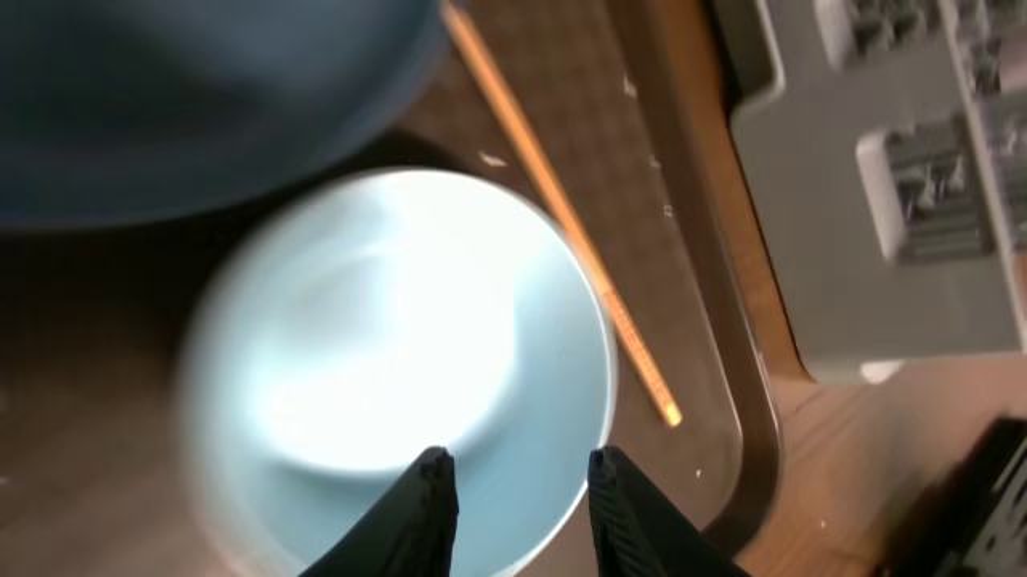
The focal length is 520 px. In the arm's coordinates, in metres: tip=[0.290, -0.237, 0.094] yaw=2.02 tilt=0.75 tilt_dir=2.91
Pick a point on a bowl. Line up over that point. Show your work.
Bowl: pixel (401, 327)
Spot straight below the gripper: (371, 411)
Offset right in the image ~ 0.009 m
Offset up in the image ~ 0.029 m
Image right, in the arm's axes = (cos(yaw), sin(yaw)) = (cos(2.02), sin(2.02)) = (-0.434, 0.901)
Image up, in the arm's axes = (-sin(yaw), cos(yaw)) = (-0.901, -0.434)
Move = offset right * image right + offset up * image up = 0.009 * (-0.434, 0.901) + 0.029 * (-0.901, -0.434) = (-0.030, -0.004) m
New position = tip + move = (0.290, -0.237) + (-0.030, -0.004) = (0.260, -0.241) m
Distance to move = sqrt((-0.030)**2 + (-0.004)**2) = 0.030 m
Already lined up (within 0.02 m)? 0.030 >= 0.02, so no
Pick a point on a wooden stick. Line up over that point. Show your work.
Wooden stick: pixel (466, 34)
Spot straight below the gripper: (371, 411)
Offset right in the image ~ 0.030 m
Offset up in the image ~ 0.145 m
Image right, in the arm's axes = (cos(yaw), sin(yaw)) = (cos(2.02), sin(2.02)) = (-0.434, 0.901)
Image up, in the arm's axes = (-sin(yaw), cos(yaw)) = (-0.901, -0.434)
Move = offset right * image right + offset up * image up = 0.030 * (-0.434, 0.901) + 0.145 * (-0.901, -0.434) = (-0.144, -0.036) m
New position = tip + move = (0.290, -0.237) + (-0.144, -0.036) = (0.146, -0.273) m
Distance to move = sqrt((-0.144)**2 + (-0.036)**2) = 0.148 m
Already lined up (within 0.02 m)? 0.148 >= 0.02, so no
